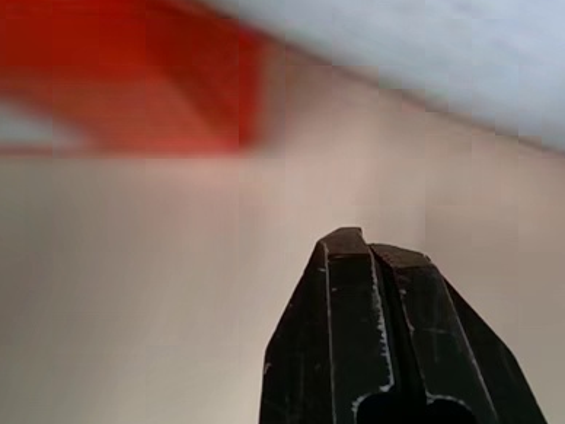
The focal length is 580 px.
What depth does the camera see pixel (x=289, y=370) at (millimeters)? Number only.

64

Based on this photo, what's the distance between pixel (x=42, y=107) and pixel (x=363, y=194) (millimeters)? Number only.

73

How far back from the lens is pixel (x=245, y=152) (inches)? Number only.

5.7

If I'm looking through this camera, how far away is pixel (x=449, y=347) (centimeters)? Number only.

6.5

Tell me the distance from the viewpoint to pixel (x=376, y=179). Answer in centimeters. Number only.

13.9

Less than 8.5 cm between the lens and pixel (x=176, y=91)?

No

